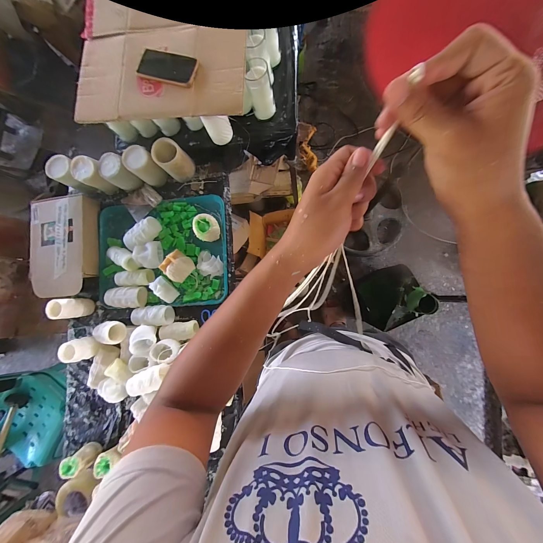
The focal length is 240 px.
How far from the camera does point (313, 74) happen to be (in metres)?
1.46

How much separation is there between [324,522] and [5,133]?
2766 mm

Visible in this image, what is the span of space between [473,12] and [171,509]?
795 mm

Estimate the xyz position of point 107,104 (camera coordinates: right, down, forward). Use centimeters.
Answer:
(-43.7, -44.4, 63.6)

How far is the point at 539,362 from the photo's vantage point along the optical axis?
0.758ft

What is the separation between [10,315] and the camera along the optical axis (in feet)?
3.44

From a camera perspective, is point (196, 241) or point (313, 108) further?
point (313, 108)

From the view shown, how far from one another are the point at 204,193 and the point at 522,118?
29.06 inches

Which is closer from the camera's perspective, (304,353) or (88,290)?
(304,353)

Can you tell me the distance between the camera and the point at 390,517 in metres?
0.17

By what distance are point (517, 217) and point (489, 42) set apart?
0.417 feet

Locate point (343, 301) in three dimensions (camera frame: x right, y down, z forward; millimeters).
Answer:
(396, 167, 1318)

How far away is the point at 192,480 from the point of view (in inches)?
8.87

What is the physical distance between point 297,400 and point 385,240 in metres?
1.22

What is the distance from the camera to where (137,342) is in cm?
69.4

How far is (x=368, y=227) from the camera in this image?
1.30 metres

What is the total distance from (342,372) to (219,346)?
189 millimetres

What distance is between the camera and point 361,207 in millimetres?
260

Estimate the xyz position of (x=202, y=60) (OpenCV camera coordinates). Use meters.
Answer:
(-0.173, -0.528, 0.599)

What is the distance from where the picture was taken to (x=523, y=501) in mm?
173

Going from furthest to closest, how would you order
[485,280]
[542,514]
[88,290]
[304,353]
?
[88,290]
[304,353]
[485,280]
[542,514]

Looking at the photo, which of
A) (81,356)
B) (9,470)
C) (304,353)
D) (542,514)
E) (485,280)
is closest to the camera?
(542,514)

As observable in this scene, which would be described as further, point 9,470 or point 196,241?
point 9,470
